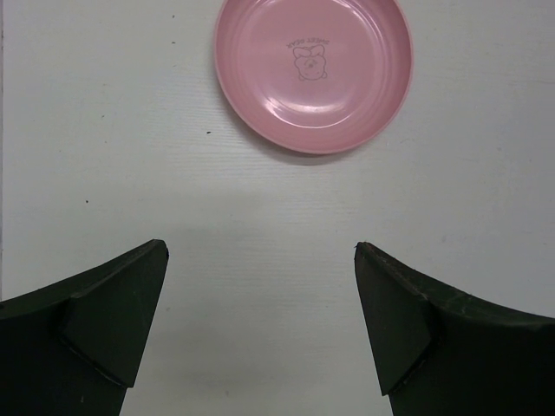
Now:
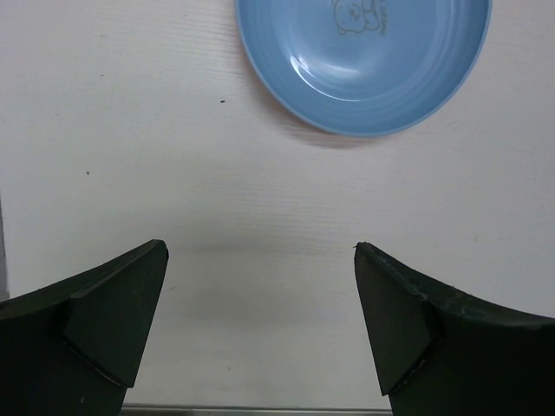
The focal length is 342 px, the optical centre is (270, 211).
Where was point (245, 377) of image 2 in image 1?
[242, 401]
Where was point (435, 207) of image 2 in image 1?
[401, 214]
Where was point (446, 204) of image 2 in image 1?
[410, 211]
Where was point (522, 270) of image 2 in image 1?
[487, 267]
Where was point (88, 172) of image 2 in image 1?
[87, 201]
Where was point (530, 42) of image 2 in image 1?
[451, 78]
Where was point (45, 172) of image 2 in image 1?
[46, 202]
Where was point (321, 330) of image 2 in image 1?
[313, 342]
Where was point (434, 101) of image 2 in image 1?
[385, 121]
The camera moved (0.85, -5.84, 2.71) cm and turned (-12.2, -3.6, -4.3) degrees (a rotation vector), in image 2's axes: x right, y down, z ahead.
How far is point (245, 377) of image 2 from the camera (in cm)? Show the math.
Same point in image 1: (242, 401)
Lens distortion: small
Corrected for the turn = (242, 401) rotated by (12.2, 3.6, 4.3) degrees = (255, 313)
Parallax in y = 313 - 377 = -64 px
Pixels from centre = 313 - 211 = 102 px
Depth = (focal length × move down - pixels from centre × move ahead) / parallax = (342 × (-5.84) - 102 × 2.71) / (-64) = (-1997.28 - 276.42) / (-64) = -2273.7 / (-64) = 35.5 cm
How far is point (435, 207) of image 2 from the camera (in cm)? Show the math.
Same point in image 1: (401, 214)
Lens distortion: small
Corrected for the turn = (401, 214) rotated by (12.2, 3.6, 4.3) degrees = (431, 151)
Parallax in y = 151 - 207 = -56 px
Pixels from centre = 151 - 211 = -60 px
Depth = (focal length × move down - pixels from centre × move ahead) / parallax = (342 × (-5.84) - (-60) × 2.71) / (-56) = (-1997.28 - (-162.6)) / (-56) = -1834.68 / (-56) = 32.8 cm
